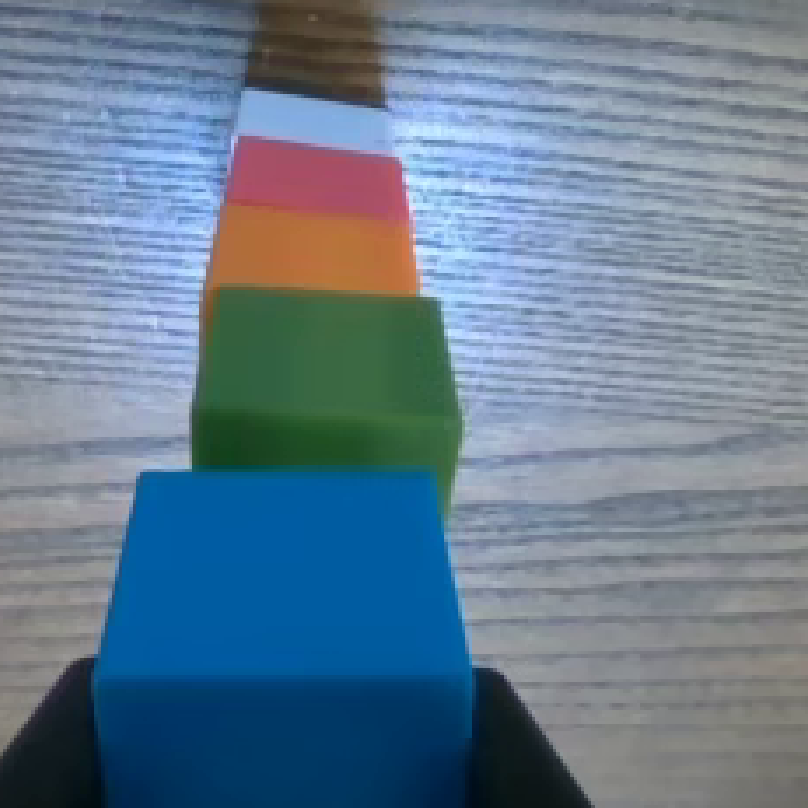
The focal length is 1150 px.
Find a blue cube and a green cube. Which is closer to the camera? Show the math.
Blue cube: pixel (285, 676), depth ≈ 7.9 cm
Green cube: pixel (323, 383), depth ≈ 11.0 cm
Compare the depths: 7.9 < 11.0
Closer: blue cube
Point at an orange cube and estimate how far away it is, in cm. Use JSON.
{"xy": [278, 250], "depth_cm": 14.0}
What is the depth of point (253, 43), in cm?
19.3
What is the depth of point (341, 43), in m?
0.193
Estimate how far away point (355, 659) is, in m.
0.080
